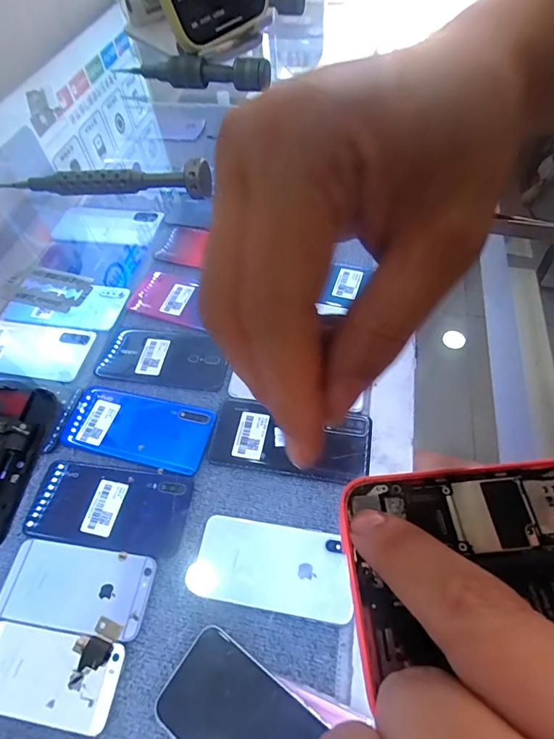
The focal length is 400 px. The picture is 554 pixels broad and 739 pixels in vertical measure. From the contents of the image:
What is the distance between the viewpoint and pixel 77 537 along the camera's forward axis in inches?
15.16

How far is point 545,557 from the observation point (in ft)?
0.35

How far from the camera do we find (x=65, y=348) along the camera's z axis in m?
0.50

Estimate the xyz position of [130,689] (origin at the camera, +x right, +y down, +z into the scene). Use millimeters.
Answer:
(-118, 256, 324)

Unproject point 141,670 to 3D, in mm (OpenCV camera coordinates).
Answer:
(-111, 246, 330)

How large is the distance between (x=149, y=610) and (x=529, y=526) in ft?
1.13

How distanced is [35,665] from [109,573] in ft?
0.27

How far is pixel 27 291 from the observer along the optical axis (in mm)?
180

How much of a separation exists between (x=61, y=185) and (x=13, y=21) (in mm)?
1932

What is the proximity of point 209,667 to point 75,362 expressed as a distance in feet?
1.17

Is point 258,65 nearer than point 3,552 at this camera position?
Yes

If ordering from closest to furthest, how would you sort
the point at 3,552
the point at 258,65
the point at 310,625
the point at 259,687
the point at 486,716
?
1. the point at 486,716
2. the point at 258,65
3. the point at 259,687
4. the point at 310,625
5. the point at 3,552

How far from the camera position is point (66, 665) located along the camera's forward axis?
0.33 metres

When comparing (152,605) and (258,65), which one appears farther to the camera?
(152,605)

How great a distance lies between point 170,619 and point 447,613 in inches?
13.68

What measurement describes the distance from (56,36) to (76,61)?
93mm

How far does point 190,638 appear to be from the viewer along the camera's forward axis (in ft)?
1.12

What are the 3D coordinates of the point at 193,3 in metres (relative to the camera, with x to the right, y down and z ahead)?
(-0.053, -0.231, 0.254)

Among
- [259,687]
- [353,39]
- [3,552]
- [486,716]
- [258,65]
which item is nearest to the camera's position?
[486,716]

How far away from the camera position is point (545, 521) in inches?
4.37

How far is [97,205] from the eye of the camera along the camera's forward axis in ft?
2.09

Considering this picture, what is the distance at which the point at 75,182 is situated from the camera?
20.9cm

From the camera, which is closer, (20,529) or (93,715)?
(93,715)
